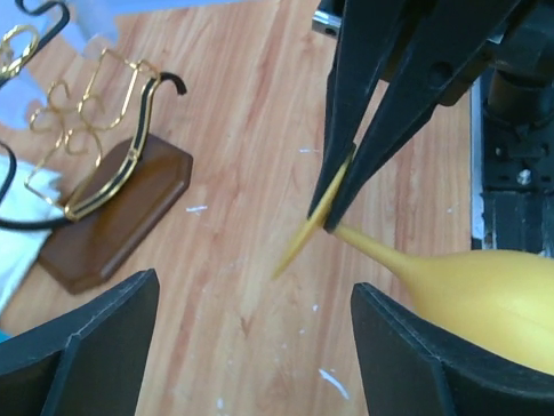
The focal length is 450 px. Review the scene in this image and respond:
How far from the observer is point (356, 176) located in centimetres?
18.3

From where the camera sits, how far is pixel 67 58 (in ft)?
2.444

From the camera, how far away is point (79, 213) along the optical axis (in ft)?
1.645

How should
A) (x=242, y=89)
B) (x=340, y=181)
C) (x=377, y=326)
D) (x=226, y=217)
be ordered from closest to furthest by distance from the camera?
(x=377, y=326)
(x=340, y=181)
(x=226, y=217)
(x=242, y=89)

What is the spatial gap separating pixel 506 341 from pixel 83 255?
455 mm

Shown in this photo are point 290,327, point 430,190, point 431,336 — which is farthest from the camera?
point 430,190

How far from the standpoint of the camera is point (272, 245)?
0.474 meters

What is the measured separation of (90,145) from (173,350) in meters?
0.336

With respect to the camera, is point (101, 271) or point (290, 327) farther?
point (101, 271)

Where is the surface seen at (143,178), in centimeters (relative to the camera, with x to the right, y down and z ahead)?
(-16.5, -3.6, 54.4)

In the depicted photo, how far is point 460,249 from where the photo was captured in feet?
1.398

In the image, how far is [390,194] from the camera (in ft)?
1.553

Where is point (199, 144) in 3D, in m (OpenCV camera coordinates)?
(-0.100, -0.081, 0.573)

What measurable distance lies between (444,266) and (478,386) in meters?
0.144

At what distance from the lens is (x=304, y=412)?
0.381m

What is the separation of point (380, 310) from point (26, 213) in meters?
0.502

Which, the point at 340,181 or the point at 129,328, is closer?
the point at 129,328

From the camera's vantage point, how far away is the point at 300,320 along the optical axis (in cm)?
42.5

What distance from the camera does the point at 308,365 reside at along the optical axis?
40.1cm

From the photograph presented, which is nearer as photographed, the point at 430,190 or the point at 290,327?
the point at 290,327

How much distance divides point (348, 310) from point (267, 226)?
0.127 m

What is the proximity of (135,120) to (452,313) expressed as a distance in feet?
1.776

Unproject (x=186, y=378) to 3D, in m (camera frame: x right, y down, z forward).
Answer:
(-0.087, 0.165, 0.419)
